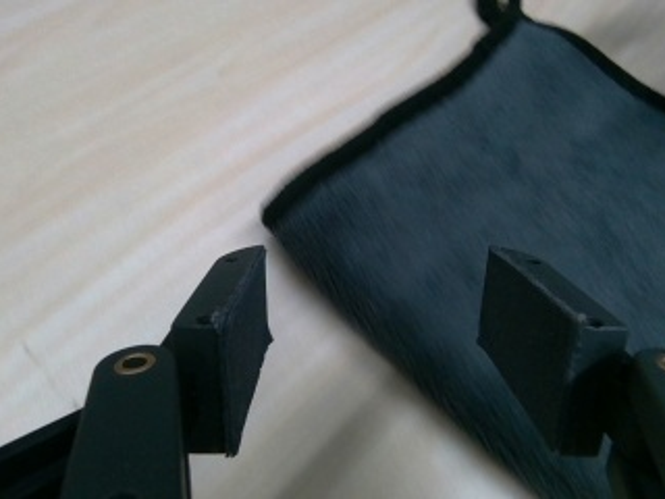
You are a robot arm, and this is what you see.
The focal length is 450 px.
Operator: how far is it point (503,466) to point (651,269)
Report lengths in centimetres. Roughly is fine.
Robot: 9
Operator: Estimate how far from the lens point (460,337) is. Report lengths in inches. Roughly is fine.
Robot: 5
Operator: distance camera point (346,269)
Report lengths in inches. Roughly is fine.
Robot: 6
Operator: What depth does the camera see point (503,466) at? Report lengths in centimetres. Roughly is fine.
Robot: 13
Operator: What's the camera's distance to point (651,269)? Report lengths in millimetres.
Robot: 159
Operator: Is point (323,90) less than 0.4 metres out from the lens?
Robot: yep
